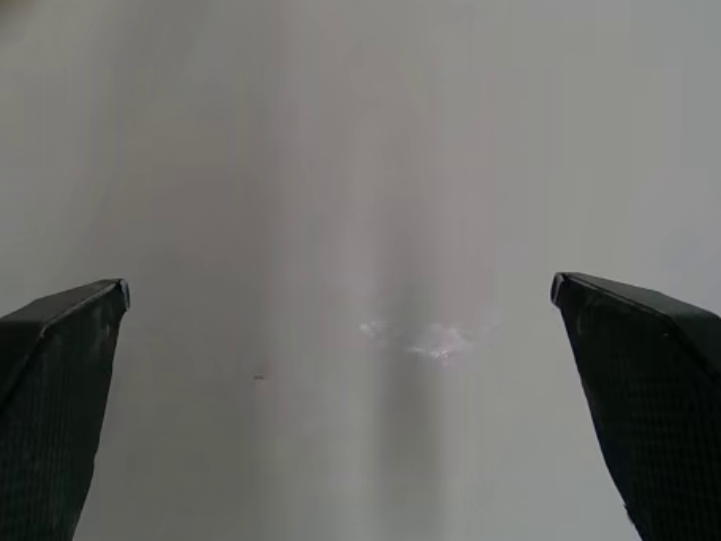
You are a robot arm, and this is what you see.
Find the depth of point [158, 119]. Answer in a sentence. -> Point [158, 119] lies at roughly 182mm from the camera.
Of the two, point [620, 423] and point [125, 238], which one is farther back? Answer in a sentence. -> Of the two, point [620, 423] and point [125, 238], the farther is point [125, 238].
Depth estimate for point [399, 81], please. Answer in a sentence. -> From where the picture was taken, point [399, 81] is about 197mm away.
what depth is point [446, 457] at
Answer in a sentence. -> From the viewpoint of this photo, point [446, 457] is 174mm away.
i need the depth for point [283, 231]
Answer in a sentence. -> Measured from the camera, point [283, 231] is 182mm away.
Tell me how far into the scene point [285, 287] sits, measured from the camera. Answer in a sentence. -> The estimated depth of point [285, 287] from the camera is 179mm.
